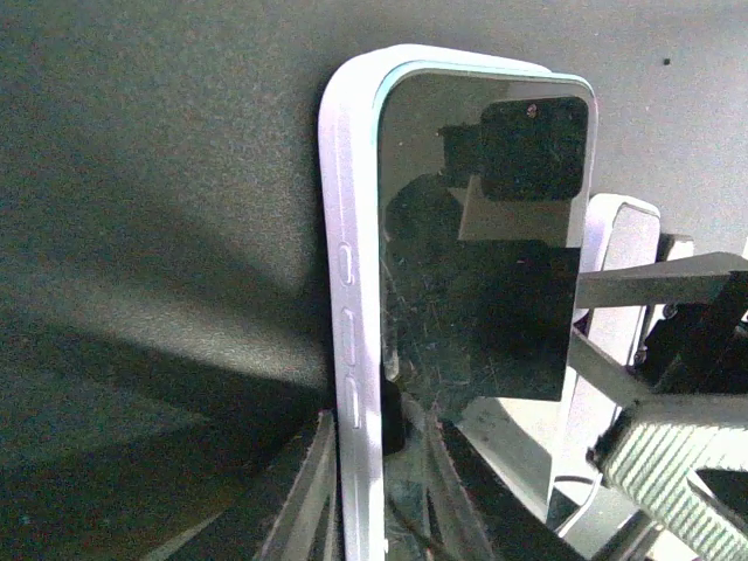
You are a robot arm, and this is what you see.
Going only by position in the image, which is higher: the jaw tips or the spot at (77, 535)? The jaw tips.
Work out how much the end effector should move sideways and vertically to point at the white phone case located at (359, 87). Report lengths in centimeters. 0.3 cm left / 6.8 cm up.
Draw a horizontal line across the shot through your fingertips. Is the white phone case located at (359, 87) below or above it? Above.
